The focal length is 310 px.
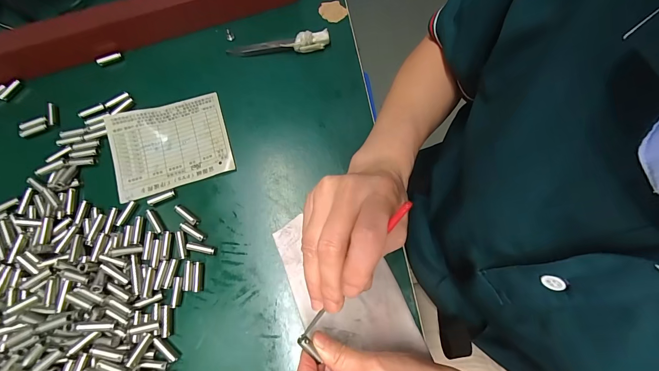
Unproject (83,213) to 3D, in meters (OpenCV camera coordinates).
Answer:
(-0.221, 0.025, 0.281)

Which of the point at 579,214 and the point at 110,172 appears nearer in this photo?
the point at 579,214

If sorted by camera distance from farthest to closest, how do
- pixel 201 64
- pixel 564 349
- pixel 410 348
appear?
pixel 201 64 → pixel 410 348 → pixel 564 349

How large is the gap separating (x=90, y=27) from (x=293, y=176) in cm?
25.0

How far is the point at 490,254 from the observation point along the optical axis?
199mm

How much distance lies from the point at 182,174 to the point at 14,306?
159 millimetres

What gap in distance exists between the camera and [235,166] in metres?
0.298

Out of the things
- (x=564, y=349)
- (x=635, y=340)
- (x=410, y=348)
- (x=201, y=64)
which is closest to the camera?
(x=635, y=340)

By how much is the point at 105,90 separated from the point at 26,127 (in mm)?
77

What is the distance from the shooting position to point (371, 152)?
258 mm

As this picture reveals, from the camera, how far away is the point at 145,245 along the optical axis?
10.82 inches

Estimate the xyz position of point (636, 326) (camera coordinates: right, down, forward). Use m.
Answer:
(0.135, 0.062, 0.138)

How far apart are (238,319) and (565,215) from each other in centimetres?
24.2

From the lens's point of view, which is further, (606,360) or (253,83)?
(253,83)

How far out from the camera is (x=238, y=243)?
28.1 centimetres

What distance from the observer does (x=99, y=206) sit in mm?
287

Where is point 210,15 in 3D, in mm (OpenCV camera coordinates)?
(-129, -186, 342)

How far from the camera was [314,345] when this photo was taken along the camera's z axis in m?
0.224

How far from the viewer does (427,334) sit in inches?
15.14

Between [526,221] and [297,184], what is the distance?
0.620 feet

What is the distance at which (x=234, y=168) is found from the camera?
29.8 cm

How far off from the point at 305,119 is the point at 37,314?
0.891ft

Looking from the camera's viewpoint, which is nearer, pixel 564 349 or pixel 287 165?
pixel 564 349
